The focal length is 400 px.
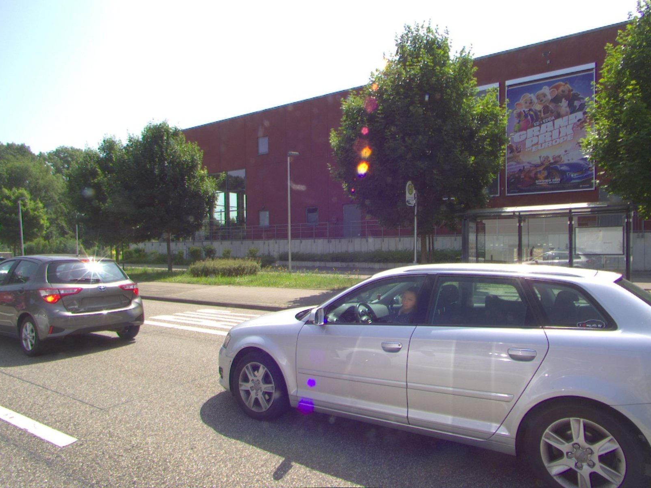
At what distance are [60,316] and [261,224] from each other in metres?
27.7

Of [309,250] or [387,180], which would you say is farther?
[309,250]

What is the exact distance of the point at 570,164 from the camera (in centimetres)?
2127

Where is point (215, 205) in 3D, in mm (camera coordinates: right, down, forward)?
(-6365, -2163, 23269)

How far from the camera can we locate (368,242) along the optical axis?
1025 inches

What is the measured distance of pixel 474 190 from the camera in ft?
42.2

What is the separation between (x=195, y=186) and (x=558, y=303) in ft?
69.9

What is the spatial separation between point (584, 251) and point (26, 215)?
160ft

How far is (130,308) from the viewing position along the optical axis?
6.87 metres

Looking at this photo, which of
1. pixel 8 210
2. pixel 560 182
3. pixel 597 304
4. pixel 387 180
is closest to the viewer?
pixel 597 304

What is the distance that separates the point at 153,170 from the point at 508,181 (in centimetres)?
1958

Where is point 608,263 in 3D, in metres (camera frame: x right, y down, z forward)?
(13.70, 0.90, 19.01)

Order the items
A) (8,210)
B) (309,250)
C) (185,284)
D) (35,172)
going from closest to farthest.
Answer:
(185,284) < (309,250) < (8,210) < (35,172)

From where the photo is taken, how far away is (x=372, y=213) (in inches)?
615

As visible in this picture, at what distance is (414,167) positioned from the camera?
39.2ft

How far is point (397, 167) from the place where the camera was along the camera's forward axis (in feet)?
41.0

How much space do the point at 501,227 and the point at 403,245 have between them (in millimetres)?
5833

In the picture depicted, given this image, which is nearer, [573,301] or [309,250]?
[573,301]

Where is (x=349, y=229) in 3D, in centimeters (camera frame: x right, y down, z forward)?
(174, -104, 2894)

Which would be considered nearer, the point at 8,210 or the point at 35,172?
the point at 8,210

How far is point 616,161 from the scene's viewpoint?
10172 mm

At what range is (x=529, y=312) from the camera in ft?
10.5

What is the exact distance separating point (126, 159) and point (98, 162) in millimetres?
4662
